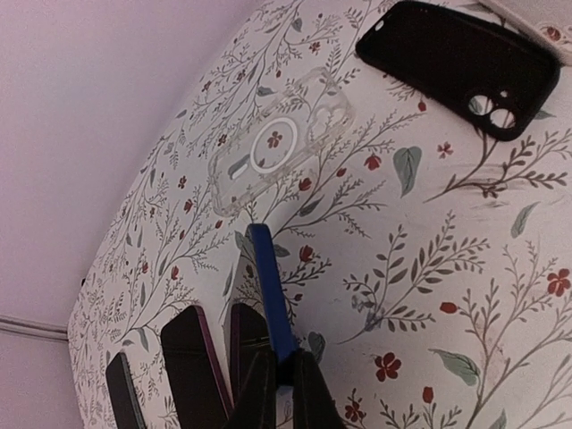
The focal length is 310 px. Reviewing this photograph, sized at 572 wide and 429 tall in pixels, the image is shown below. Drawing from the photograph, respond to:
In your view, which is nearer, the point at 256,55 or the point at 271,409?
the point at 271,409

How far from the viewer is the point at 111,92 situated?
377mm

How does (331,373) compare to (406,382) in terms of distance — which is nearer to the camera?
(406,382)

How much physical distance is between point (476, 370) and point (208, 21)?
49.8 centimetres

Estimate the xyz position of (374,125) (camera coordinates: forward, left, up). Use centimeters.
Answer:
(20.5, -6.5, 6.1)

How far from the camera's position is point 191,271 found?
0.286 m

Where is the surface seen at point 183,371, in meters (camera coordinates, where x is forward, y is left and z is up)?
(0.242, 0.091, -0.146)

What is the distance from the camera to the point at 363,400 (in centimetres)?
15.2

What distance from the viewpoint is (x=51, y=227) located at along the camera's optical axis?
1.436 feet

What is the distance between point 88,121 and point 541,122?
1.700 ft

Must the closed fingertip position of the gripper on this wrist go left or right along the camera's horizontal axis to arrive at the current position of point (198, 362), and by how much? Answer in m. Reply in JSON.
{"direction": "left", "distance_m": 0.073}

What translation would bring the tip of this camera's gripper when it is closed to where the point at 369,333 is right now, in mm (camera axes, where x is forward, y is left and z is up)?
(70, -50, -20)

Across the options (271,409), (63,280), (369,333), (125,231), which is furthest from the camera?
(63,280)

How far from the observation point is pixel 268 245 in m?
0.120

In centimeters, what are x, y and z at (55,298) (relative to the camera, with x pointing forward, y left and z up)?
(51.8, 49.4, -19.0)

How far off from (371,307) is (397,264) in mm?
30

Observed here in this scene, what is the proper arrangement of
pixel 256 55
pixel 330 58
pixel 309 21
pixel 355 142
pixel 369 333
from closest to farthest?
pixel 369 333 → pixel 355 142 → pixel 330 58 → pixel 309 21 → pixel 256 55

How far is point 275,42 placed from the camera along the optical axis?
1.046ft

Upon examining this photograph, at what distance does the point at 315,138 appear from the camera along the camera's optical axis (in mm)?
235

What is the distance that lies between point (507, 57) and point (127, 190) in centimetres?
54.1

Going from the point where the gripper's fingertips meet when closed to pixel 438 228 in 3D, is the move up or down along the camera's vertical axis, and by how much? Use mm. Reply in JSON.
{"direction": "up", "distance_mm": 42}

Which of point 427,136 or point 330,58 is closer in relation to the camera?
point 427,136

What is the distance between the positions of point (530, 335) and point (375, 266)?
0.099m

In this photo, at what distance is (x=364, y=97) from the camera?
0.713 ft

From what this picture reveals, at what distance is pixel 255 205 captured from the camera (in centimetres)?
25.6

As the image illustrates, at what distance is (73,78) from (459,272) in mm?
488

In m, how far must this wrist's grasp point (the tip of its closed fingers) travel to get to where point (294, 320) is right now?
0.108
